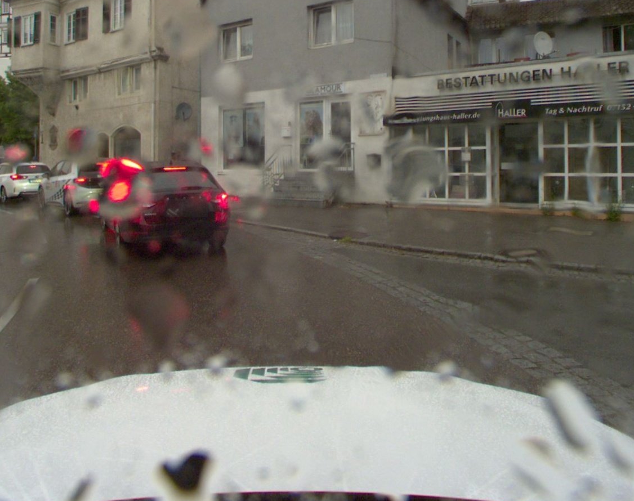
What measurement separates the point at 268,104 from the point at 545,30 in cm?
1268

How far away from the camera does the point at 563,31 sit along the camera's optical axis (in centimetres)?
2189

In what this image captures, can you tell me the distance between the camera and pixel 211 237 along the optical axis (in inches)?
332

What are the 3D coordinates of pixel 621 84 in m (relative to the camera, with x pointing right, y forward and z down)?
(7.22, 13.23, -3.94)

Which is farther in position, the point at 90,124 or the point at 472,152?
the point at 90,124

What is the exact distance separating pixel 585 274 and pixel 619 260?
31.6 inches

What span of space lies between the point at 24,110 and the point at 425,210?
30.5 m

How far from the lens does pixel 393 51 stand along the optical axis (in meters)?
15.3

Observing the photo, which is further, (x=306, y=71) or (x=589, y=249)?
(x=306, y=71)

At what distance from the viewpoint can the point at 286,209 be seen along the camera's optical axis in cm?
1462

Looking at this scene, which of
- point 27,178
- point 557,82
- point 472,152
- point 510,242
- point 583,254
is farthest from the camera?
point 27,178

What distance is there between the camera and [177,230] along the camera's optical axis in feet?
26.6

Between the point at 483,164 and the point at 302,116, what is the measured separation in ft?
19.3

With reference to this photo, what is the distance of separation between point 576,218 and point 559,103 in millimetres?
2594

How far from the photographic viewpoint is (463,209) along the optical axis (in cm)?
1447

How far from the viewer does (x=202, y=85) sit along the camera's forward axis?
19.3 metres

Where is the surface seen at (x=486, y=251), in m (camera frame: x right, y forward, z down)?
(2.58, 8.83, -0.03)

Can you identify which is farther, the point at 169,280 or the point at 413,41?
the point at 413,41

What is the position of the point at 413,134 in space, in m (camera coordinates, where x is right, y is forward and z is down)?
(2.73, 15.76, -3.34)

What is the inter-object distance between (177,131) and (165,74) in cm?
240

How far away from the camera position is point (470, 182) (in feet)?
47.3

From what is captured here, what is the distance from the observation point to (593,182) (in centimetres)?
1287

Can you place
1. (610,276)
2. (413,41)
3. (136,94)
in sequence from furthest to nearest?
(136,94)
(413,41)
(610,276)
